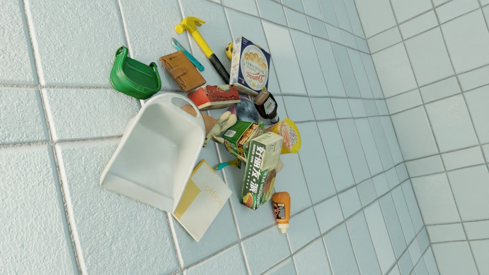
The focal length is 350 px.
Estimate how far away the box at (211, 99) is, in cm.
113.9
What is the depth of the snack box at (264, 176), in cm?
114.1
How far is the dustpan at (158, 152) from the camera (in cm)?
89.4
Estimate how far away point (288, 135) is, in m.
1.29
